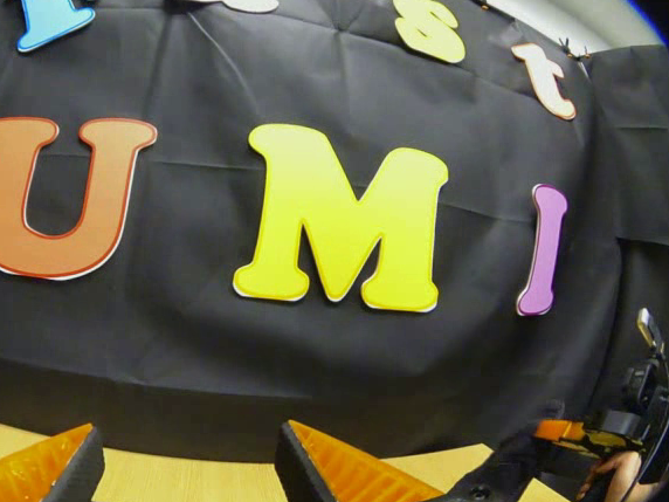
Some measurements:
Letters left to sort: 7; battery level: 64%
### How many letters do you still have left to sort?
I have 7 letters left to sort.

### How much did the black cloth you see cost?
Can't tell from the photo.

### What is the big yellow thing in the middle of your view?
A letter M cutout.

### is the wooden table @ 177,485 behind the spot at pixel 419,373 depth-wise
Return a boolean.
false

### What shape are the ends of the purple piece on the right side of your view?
Its ends are rounded and wider than its middle.

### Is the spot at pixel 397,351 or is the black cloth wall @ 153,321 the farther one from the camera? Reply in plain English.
Comparing how far the spot at pixel 397,351 and the black cloth wall @ 153,321 are from the camera, the farther is the spot at pixel 397,351.

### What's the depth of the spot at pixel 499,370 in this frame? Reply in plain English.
The picture puts the spot at pixel 499,370 at a depth of 797 mm.

